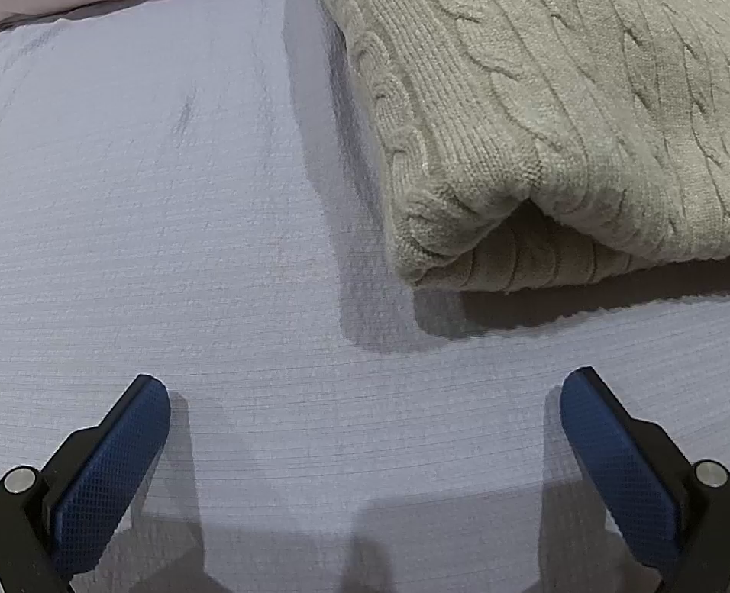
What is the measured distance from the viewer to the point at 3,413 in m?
0.12

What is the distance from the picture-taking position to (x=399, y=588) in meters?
0.10

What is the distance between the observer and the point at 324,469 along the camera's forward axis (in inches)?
4.49

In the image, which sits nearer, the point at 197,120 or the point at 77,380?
the point at 77,380

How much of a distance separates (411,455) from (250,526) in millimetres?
45

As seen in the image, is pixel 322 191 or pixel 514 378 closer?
pixel 514 378

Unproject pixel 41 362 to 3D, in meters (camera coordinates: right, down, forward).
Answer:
(-0.104, 0.024, 0.127)

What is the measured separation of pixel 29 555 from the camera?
5.0 cm

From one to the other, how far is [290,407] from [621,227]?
9.5 cm

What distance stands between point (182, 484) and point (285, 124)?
0.432 feet

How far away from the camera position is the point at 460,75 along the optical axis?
9.2 centimetres

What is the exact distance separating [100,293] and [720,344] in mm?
206

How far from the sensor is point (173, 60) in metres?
0.20

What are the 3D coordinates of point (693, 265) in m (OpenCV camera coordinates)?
(0.116, -0.009, 0.138)

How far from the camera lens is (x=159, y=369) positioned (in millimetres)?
126

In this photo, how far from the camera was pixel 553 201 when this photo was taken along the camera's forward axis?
3.52 inches

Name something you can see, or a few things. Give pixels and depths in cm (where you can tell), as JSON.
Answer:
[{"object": "beige cable-knit sweater", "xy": [597, 84]}, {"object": "lavender bed sheet", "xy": [62, 244], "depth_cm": 14.7}]

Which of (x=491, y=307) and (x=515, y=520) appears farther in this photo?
(x=491, y=307)
